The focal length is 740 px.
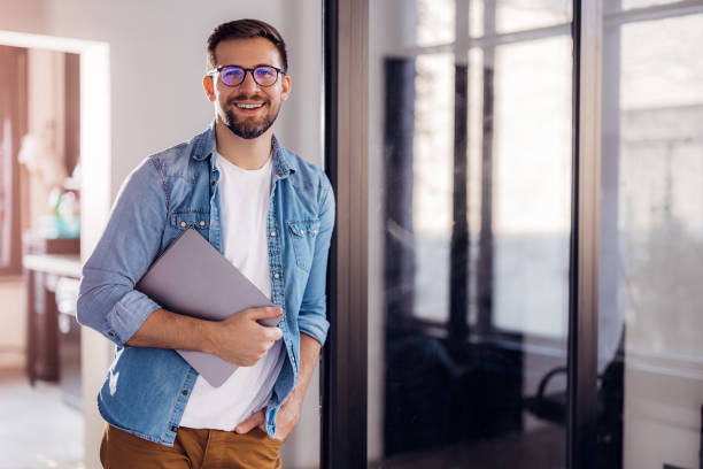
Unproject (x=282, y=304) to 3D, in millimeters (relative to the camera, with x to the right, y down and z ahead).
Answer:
(-130, 130, 1396)

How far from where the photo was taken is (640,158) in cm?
315

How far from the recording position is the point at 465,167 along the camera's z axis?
341 cm

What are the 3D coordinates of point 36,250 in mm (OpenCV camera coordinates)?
(-1954, 96, 4605)

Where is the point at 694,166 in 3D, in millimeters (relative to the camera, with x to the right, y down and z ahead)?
(1433, -286, 3105)

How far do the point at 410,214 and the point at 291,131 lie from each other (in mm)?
1176

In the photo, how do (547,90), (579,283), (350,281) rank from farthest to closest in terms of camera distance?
1. (547,90)
2. (579,283)
3. (350,281)

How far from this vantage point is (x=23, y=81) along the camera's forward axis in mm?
5418

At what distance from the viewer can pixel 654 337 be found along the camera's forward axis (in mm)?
3152

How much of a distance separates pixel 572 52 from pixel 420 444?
168 centimetres

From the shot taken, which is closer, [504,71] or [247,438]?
[247,438]

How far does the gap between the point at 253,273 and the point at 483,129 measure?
222cm

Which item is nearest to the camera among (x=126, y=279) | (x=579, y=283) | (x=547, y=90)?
(x=126, y=279)

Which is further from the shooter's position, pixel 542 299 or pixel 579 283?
pixel 542 299

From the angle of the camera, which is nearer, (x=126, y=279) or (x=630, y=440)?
(x=126, y=279)

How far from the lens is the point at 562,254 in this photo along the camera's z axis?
11.4ft

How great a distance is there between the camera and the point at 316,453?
230 cm

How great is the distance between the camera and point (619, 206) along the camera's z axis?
316cm

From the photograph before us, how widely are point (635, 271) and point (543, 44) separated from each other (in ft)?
3.49

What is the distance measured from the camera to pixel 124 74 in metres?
1.82

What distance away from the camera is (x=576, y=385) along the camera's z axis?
2.74 meters

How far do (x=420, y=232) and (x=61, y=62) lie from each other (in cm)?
334

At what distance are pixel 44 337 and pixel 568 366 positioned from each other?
3.35 meters
